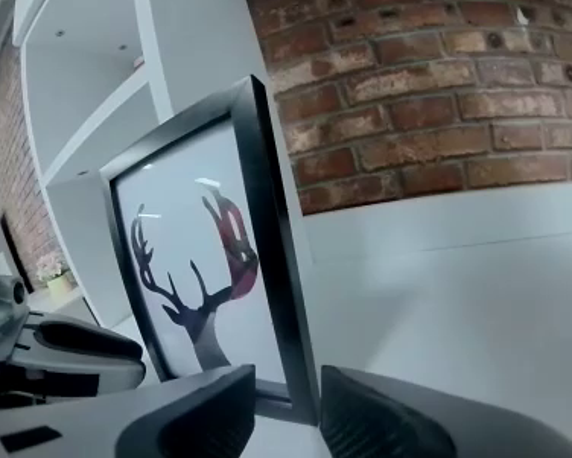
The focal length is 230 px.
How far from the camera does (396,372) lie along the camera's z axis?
0.140 m

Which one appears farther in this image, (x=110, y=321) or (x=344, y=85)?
(x=344, y=85)

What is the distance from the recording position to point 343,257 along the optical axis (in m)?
0.364

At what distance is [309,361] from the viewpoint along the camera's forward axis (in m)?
0.116

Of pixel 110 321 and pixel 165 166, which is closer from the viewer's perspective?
pixel 165 166

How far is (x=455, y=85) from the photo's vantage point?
0.311 m

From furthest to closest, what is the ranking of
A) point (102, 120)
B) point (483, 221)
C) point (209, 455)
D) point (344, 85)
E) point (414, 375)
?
point (344, 85) → point (483, 221) → point (102, 120) → point (414, 375) → point (209, 455)

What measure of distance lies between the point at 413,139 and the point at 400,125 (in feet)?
0.104

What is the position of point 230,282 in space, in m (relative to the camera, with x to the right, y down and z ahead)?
(-0.032, 0.030, 0.126)

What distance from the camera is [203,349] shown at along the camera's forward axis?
0.146 meters

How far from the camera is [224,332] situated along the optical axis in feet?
0.440

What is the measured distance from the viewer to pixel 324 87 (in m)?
0.380

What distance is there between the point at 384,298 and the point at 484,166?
0.327 metres

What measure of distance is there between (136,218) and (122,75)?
1.364 feet

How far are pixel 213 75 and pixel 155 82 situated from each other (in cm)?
6.9

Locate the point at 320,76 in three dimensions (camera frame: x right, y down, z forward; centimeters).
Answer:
(6.0, -27.5, 37.7)

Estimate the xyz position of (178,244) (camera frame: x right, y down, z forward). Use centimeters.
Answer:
(-6.9, 0.9, 13.9)

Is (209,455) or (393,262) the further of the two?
(393,262)

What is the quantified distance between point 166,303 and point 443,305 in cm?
24.9

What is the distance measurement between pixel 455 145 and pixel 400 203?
0.543 feet

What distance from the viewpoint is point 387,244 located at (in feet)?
1.114

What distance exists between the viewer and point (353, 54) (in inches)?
13.70

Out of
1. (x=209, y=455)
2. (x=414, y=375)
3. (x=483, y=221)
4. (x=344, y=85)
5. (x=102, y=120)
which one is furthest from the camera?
(x=344, y=85)
